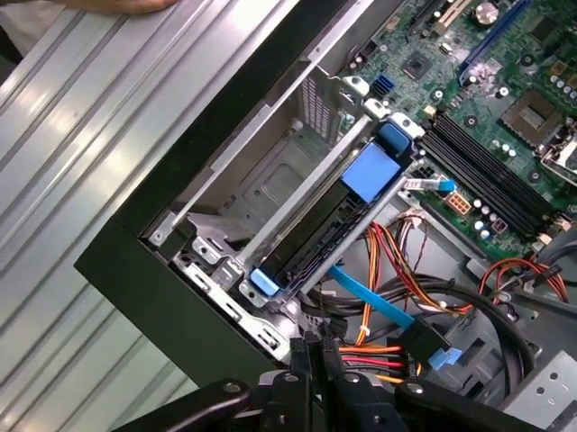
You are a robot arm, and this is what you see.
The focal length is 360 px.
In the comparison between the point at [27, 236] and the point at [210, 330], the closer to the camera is the point at [210, 330].
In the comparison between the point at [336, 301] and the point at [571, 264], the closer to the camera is the point at [336, 301].
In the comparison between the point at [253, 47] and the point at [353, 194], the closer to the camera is the point at [353, 194].
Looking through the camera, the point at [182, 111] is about 36.6 cm away.
